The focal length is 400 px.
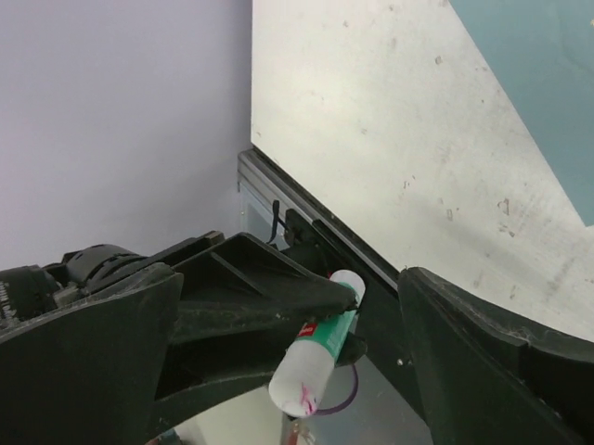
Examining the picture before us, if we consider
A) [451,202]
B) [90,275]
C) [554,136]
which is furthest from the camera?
[451,202]

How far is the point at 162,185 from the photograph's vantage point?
0.735 m

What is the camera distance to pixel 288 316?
0.564 ft

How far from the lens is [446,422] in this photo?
0.102m

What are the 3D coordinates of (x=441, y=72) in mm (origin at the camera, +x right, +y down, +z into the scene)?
(130, -135, 362)

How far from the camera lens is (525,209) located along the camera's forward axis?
32.9cm

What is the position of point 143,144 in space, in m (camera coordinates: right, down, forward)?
(-0.258, -0.132, 0.674)

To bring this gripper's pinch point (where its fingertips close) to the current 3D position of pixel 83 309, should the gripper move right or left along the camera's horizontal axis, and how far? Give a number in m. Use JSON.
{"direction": "left", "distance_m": 0.046}

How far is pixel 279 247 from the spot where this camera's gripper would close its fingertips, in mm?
587

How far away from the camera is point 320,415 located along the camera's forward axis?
79.5 cm

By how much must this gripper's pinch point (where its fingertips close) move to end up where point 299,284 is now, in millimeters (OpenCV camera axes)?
(5, 11, 41)

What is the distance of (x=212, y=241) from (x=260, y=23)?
0.493m

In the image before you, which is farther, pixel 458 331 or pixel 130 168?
pixel 130 168

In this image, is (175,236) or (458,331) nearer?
(458,331)

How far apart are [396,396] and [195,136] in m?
0.531

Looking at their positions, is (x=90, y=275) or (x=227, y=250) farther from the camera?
(x=90, y=275)

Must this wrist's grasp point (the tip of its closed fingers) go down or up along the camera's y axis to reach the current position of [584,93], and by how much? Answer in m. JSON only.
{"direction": "up", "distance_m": 0.106}

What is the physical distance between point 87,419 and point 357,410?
2.119 feet

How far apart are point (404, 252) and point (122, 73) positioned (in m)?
0.482

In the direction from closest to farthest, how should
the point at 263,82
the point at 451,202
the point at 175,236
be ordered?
1. the point at 451,202
2. the point at 263,82
3. the point at 175,236

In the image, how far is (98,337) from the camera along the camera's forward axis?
0.287 feet

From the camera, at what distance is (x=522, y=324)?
86 mm

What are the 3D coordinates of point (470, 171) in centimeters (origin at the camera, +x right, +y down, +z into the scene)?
(15.7, -4.7, 36.4)

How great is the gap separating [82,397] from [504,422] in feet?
0.271

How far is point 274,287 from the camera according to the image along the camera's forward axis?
0.190 meters

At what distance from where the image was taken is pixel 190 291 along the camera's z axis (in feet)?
0.653

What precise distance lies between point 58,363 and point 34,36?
1.975ft
